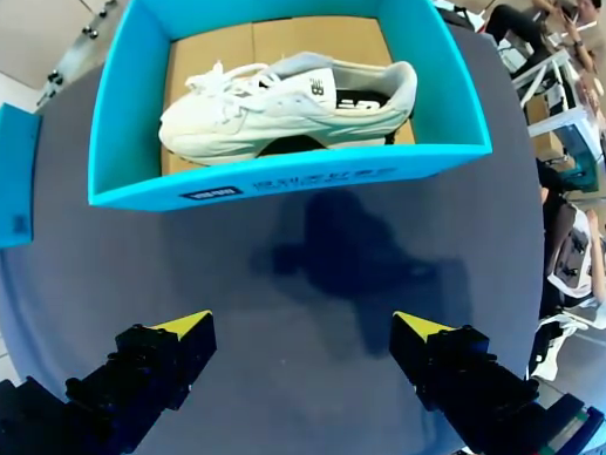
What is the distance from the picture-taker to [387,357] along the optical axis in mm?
311

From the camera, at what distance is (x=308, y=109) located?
0.195 meters

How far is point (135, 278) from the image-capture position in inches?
11.75

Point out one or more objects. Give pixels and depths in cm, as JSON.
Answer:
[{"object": "white shoe", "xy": [287, 102], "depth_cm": 19.0}]

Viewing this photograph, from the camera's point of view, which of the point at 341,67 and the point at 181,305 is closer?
the point at 341,67

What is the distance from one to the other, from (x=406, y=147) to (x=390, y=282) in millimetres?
198

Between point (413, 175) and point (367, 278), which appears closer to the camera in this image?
point (413, 175)

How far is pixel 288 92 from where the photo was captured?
0.186 metres

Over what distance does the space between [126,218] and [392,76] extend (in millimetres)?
390

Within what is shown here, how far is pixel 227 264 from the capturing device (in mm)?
302

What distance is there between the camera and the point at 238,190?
236 mm

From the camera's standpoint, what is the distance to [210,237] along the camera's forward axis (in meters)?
0.301

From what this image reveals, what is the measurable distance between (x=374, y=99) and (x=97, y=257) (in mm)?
464

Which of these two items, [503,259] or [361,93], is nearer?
[361,93]

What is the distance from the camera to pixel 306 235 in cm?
30.4

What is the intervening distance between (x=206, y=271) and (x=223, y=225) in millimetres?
64

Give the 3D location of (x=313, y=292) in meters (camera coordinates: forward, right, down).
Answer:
(0.306, 0.013, 0.083)

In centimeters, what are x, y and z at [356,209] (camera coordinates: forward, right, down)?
(30.6, 6.8, -2.3)
